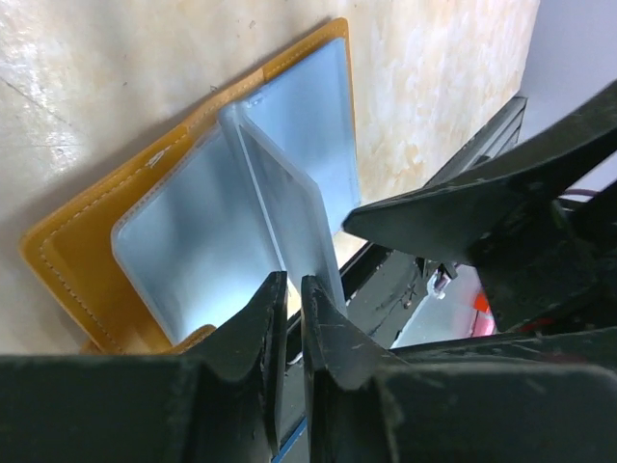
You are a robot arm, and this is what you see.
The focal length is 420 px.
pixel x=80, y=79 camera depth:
0.104 meters
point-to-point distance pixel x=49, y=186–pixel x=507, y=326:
0.182 meters
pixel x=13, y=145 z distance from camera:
0.095 meters
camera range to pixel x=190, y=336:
0.157 meters
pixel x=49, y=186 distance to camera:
0.105 meters
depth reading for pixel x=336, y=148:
0.209 meters
